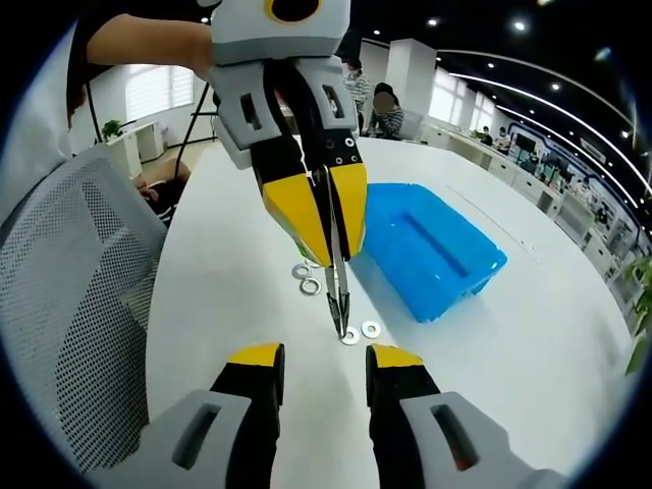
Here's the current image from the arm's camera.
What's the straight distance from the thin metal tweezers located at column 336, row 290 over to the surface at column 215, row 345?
10.1 centimeters
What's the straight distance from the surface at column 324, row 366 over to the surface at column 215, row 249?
16.2 centimeters
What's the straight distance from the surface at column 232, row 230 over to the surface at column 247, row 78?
18.1 centimeters
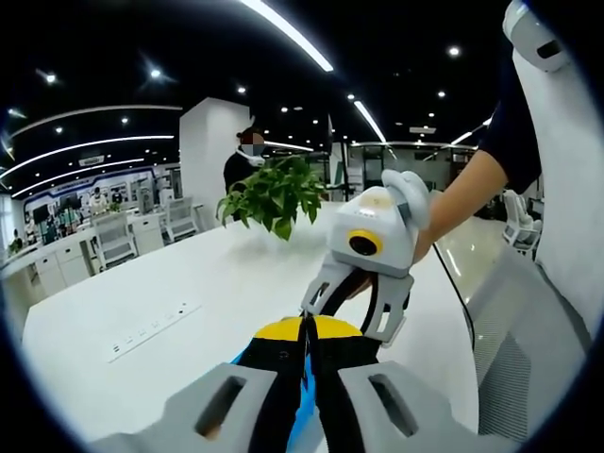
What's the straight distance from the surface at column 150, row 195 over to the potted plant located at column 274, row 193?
305.6 centimeters
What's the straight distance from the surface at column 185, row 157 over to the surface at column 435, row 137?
623.7 centimeters
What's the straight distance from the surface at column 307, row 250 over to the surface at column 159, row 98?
372.1 centimeters
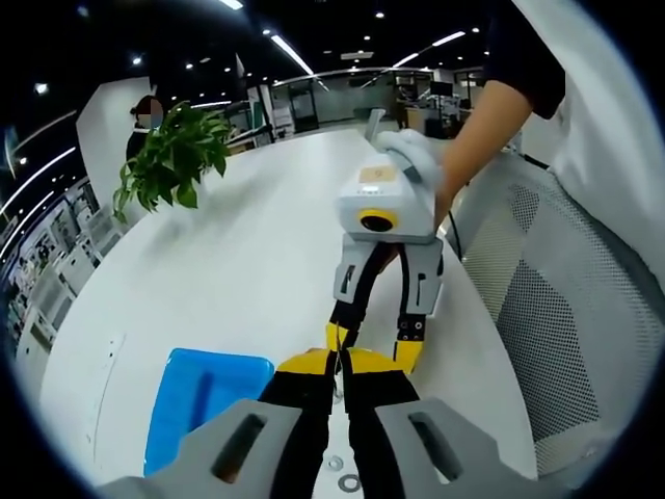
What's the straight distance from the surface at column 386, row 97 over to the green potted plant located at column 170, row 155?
585.4 centimeters
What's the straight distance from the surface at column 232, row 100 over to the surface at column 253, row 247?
560.7 centimeters
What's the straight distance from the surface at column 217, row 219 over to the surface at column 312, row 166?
38.8 centimeters
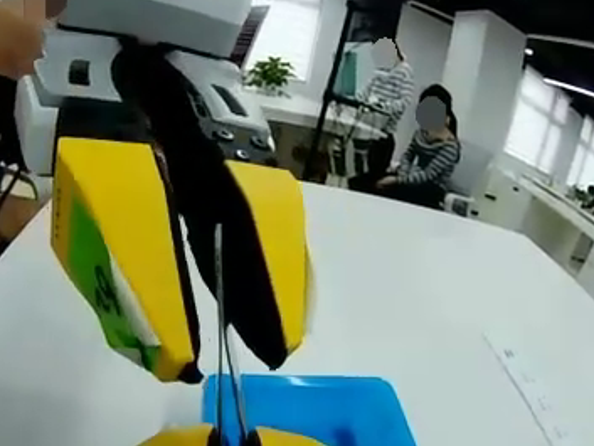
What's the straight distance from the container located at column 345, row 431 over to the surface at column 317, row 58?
451.1 centimeters
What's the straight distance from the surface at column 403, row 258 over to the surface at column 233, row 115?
46.0 centimeters
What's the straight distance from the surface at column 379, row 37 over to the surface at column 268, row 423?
179.4 centimeters
